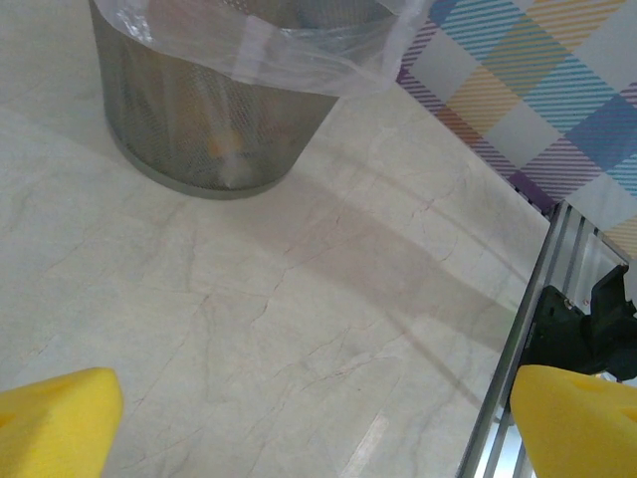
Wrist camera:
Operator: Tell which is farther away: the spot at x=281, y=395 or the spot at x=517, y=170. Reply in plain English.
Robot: The spot at x=517, y=170 is farther.
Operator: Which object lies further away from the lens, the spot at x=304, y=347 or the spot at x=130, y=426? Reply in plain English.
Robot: The spot at x=304, y=347 is the farther one.
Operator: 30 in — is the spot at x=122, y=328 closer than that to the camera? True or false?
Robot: true
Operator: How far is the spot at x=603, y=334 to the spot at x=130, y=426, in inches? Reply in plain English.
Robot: Close to 16.9 in.
